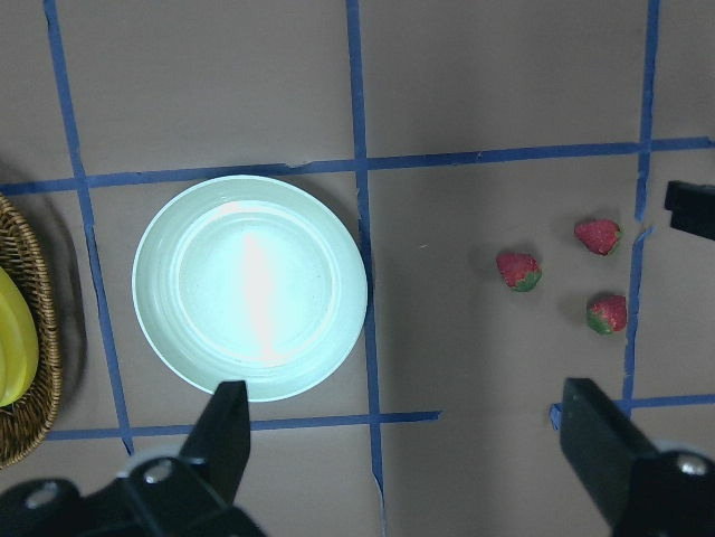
Query: Quick check: fingertips to the red strawberry at x=520, y=269, along the approach axis, how far, in cm? Roughly is fine.
Result: Roughly 28 cm
Query: In the approach direction, what's the distance between the fingertips and the plate at x=249, y=284, in cm? Roughly is fine.
Result: Roughly 29 cm
Query: In image terms, is the red strawberry at x=520, y=269 left of the end effector? Yes or no?
Result: No
Query: What left-right shift would put the TCP in line with the plate at x=249, y=284, in cm? Roughly is fine.
Result: 12 cm to the left
